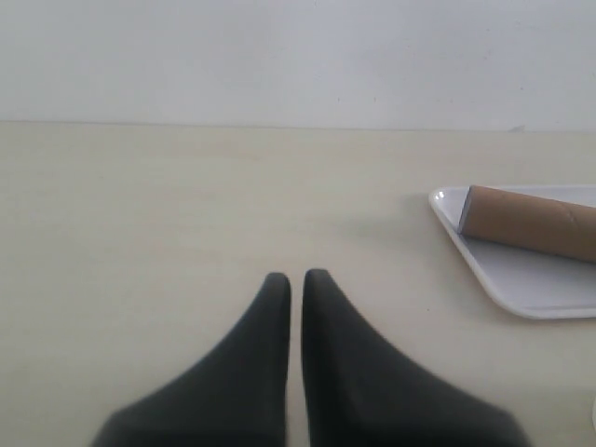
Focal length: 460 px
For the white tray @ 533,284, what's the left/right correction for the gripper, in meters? right: 0.200
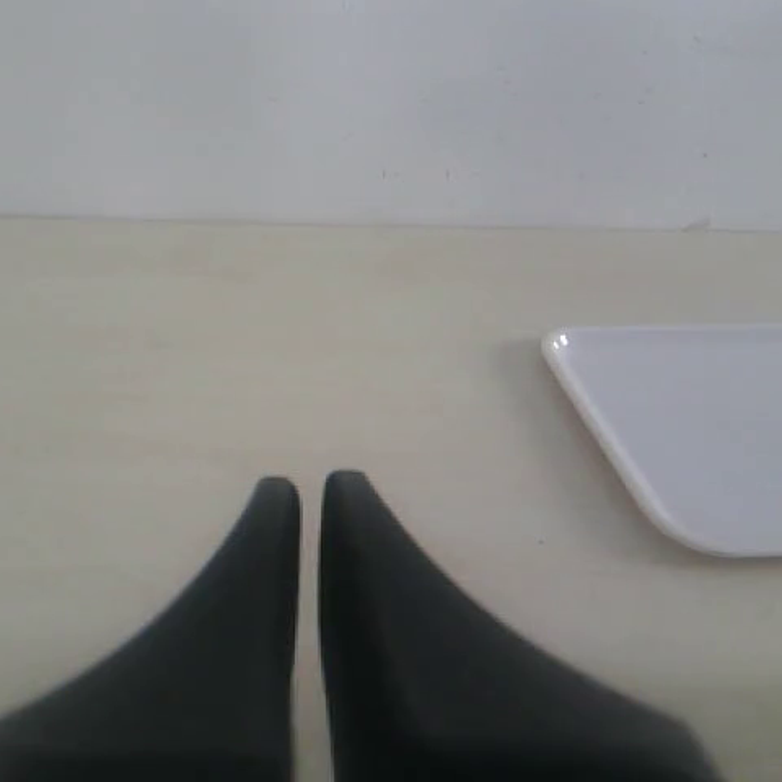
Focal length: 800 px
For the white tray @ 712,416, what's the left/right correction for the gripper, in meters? right: 0.224
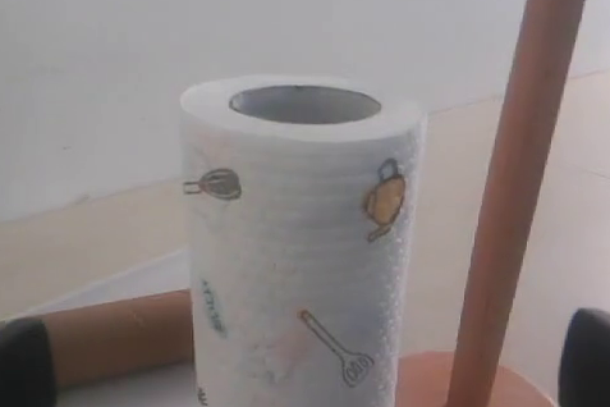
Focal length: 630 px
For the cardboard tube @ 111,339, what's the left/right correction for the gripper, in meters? left: 0.131
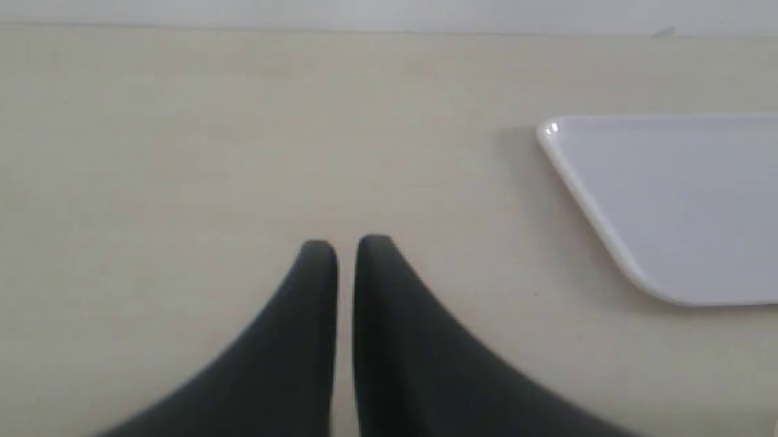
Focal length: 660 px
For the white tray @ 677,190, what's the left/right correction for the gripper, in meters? right: 0.224
